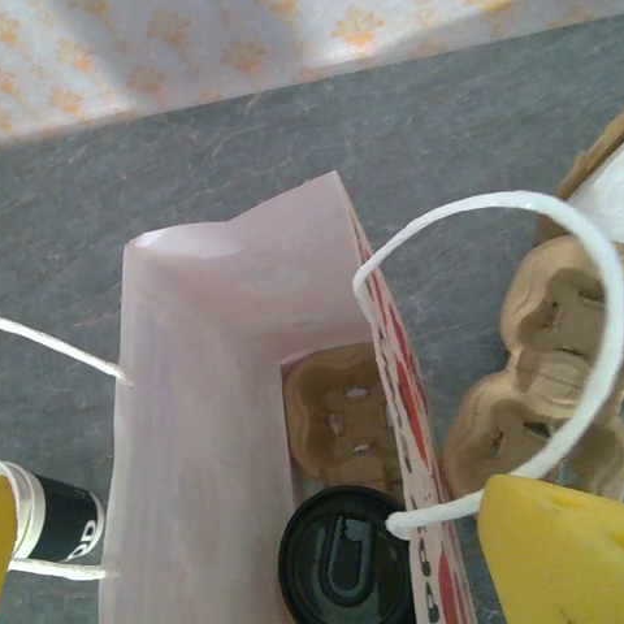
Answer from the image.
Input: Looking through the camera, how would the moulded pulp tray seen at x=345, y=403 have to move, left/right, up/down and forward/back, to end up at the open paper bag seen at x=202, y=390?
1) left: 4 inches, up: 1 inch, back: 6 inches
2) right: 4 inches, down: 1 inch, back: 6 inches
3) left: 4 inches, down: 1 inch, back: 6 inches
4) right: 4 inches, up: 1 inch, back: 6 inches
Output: 1)
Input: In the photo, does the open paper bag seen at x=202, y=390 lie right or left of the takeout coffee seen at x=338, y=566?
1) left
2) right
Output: 1)
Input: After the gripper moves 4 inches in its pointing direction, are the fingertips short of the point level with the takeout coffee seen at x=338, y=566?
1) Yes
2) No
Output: 1)
